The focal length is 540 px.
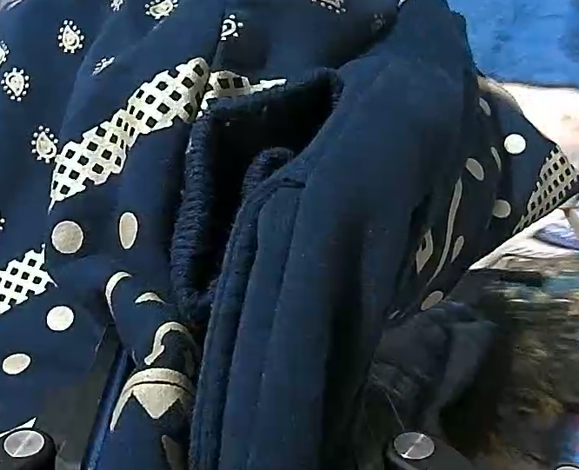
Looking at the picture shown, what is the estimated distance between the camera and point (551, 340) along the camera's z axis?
0.998 ft

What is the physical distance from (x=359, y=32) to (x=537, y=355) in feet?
0.844

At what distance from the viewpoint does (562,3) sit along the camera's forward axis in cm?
49.6

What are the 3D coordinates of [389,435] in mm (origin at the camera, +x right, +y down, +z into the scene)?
(18, 34, 86)

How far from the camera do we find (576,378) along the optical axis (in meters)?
0.274

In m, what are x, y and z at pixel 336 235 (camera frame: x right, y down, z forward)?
(0.008, 0.000, 0.087)

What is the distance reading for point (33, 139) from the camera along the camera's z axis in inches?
5.85

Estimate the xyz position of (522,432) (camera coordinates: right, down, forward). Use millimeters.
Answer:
(134, 110, 268)

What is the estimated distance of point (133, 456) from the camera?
7.4 centimetres

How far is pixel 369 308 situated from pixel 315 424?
0.074 ft

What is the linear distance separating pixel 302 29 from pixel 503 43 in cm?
46.6

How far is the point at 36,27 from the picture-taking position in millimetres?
153

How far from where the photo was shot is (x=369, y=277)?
0.297 feet

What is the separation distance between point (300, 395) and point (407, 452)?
0.068 ft

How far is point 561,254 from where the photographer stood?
0.345 metres

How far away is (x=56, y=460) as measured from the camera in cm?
7.3

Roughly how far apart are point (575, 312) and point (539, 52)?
0.982 ft
